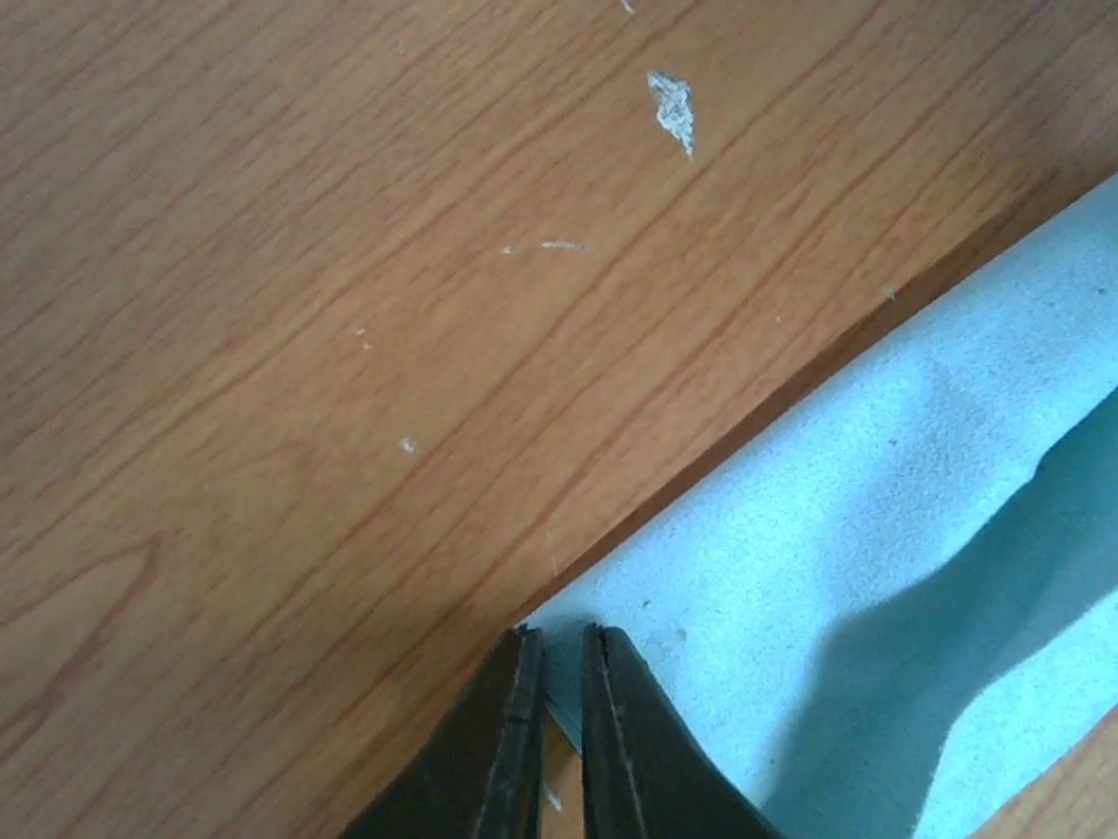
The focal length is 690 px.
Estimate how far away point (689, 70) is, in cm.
10.5
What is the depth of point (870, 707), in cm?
9.8
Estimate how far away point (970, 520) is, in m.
0.096
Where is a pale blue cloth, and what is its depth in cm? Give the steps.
Location: (870, 612)
Opposite edges: (802, 404), (1071, 745)
Span in pixels = √((1071 − 802)² + (745 − 404)²) = 434 px
True span ≈ 6.8 cm
Depth = focal length × true span / span in pixels = 690 × 6.8 / 434 = 10.8 cm
